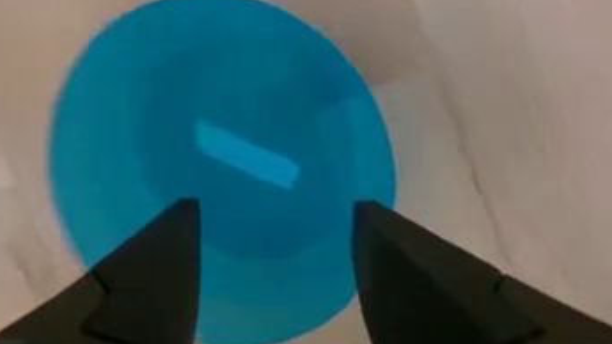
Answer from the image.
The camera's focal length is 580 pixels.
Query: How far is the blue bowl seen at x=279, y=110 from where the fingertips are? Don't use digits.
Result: ninety-seven millimetres
